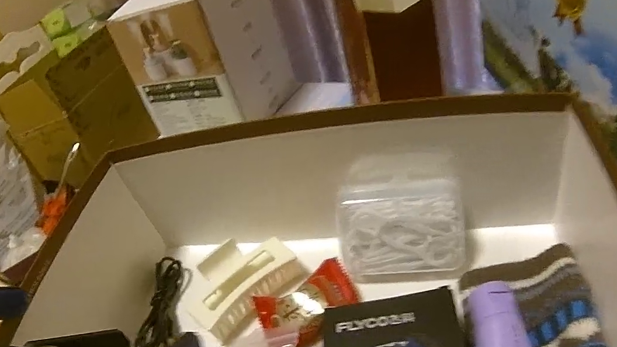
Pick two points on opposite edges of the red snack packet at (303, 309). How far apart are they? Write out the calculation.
True size ~ 6.6 cm
Edges: (265, 329), (353, 284)
Apparent size = sqrt((353 - 265)**2 + (329 - 284)**2) = 99 px
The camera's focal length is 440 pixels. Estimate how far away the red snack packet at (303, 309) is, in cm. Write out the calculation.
Depth = focal length * true size / apparent size = 440 * 6.6 / 99 = 29.3 cm
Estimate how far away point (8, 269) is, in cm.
86.4
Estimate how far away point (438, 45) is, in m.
0.341
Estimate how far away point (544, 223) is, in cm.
29.8
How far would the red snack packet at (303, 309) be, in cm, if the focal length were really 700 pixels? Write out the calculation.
Depth = focal length * true size / apparent size = 700 * 6.6 / 99 = 46.7 cm
